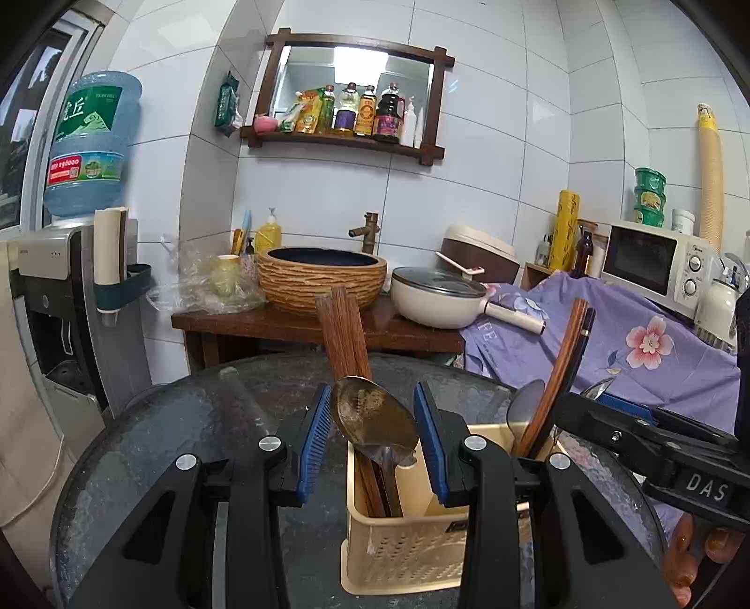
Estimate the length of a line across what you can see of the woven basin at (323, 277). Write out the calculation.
Real size ~ 35.2 cm
Edge pixels: (258, 281), (384, 281)
Size in the image = 384 - 258 = 126 px
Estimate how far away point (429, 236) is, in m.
1.116
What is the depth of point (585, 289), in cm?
82.4
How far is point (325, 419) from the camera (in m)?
0.105
